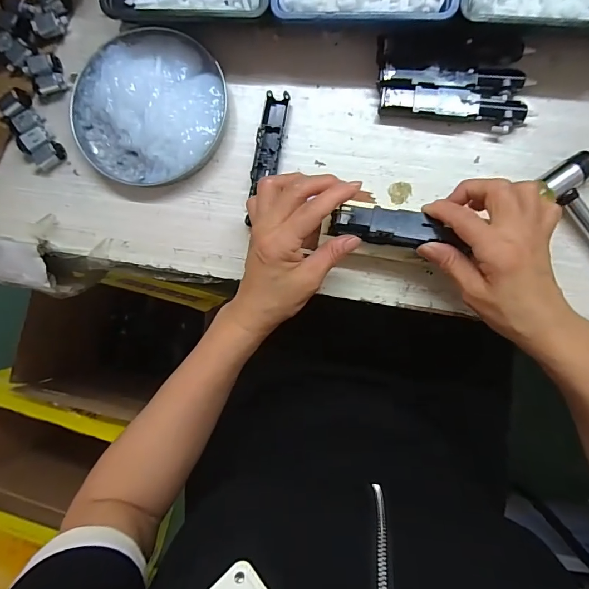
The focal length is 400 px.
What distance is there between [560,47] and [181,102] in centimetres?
32.8

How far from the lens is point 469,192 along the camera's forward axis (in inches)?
11.71

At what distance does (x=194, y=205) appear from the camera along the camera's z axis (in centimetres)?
37.0

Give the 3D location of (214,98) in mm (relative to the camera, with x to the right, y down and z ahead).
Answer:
(-72, -177, 352)

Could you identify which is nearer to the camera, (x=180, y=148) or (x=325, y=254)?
(x=325, y=254)

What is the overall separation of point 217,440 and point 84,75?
357mm

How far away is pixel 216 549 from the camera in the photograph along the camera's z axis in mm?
316

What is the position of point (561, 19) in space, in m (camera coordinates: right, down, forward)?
(0.201, -0.207, 0.295)

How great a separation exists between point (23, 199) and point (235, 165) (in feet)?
0.692

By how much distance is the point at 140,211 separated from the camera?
374mm

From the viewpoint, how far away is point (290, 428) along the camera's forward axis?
376 millimetres

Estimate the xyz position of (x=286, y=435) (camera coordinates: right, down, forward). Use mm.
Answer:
(-7, 126, 373)

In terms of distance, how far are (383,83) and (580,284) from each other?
242 mm

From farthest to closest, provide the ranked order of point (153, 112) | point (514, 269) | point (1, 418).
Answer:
point (1, 418)
point (153, 112)
point (514, 269)

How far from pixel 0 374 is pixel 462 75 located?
2.562ft

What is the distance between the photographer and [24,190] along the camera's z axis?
38.2cm

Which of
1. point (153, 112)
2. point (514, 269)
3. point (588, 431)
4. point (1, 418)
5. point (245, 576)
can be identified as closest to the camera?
point (245, 576)

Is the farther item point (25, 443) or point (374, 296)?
point (25, 443)

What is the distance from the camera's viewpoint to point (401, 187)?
354 millimetres

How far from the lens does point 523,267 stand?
0.887 feet

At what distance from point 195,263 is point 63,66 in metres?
0.241

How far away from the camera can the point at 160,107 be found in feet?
1.124

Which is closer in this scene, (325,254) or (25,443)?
(325,254)
